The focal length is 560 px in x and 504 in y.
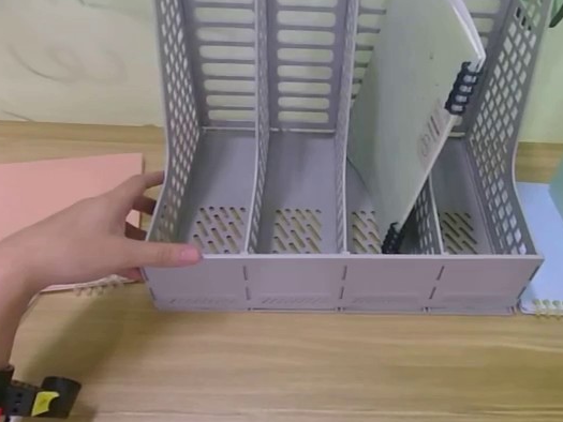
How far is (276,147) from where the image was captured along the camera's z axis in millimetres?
665

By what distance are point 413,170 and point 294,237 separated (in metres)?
0.15

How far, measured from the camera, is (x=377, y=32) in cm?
53.9

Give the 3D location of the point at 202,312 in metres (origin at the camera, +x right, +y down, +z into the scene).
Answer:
(-0.070, 0.100, 0.521)

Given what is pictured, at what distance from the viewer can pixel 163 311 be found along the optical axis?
20.46 inches

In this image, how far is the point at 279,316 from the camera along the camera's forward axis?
51.3 centimetres

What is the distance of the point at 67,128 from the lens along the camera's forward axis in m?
0.69

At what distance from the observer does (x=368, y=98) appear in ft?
1.92

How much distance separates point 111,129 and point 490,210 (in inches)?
18.07

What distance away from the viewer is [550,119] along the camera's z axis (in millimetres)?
622

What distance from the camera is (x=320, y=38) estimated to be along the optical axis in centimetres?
55.4

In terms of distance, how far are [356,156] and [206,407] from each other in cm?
32.7

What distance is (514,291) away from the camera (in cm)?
48.5

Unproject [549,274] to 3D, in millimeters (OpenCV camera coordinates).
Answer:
(261, 70, 529)

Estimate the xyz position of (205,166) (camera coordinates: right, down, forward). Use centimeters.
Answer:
(-8.6, -5.7, 64.2)
